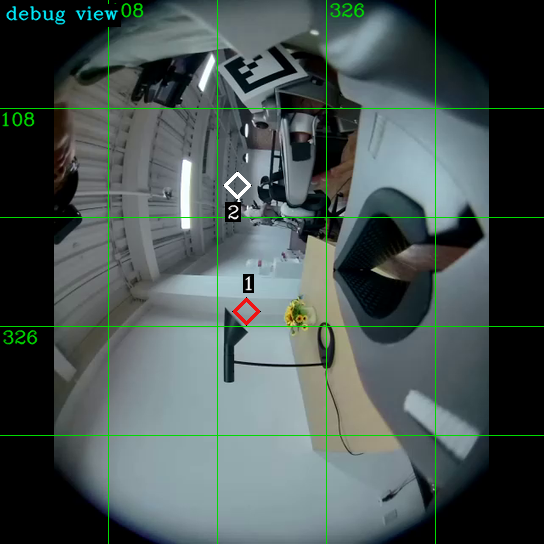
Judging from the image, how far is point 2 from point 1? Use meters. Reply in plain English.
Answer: roughly 5.5 meters
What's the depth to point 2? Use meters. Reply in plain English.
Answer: 4.9 meters.
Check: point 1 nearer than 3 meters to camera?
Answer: Yes.
